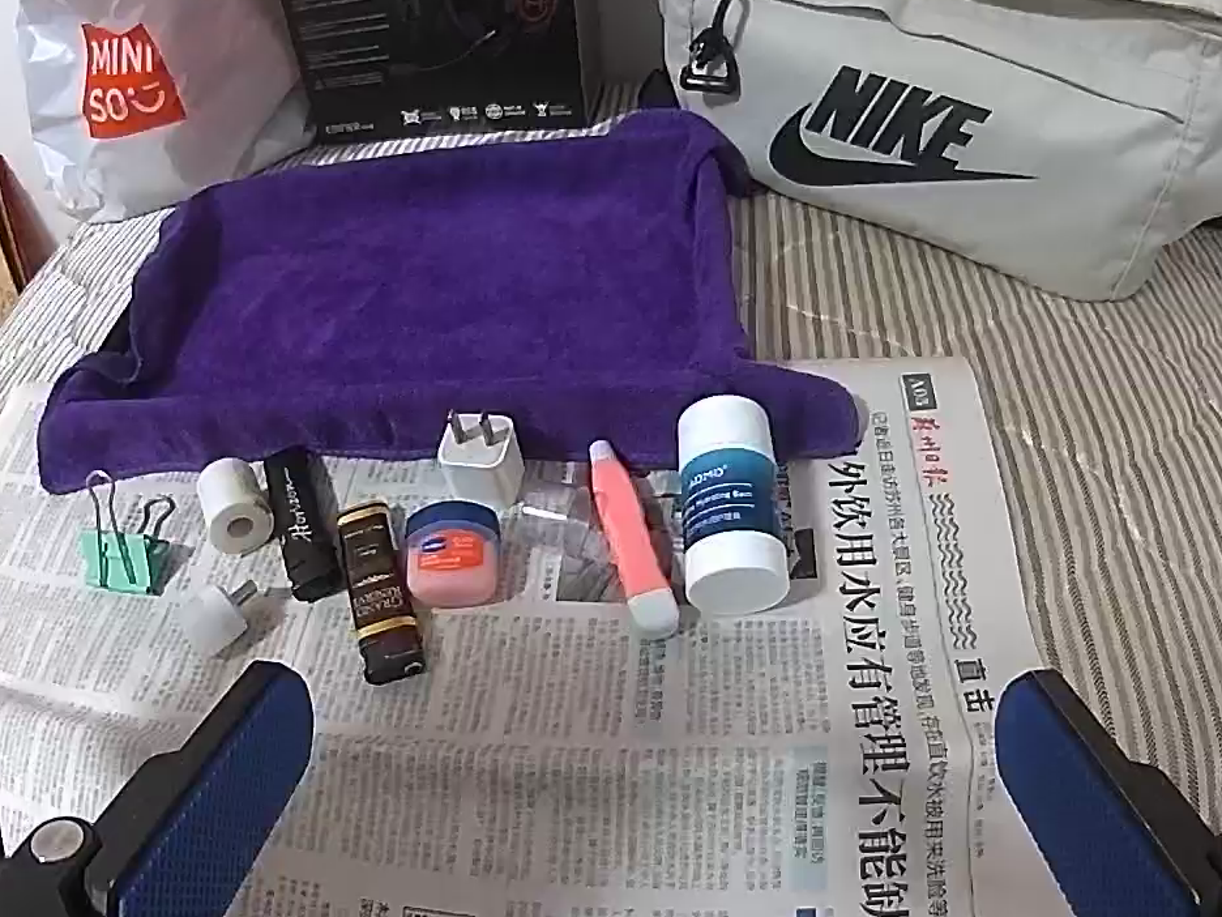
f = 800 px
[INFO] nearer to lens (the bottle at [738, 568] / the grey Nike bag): The bottle.
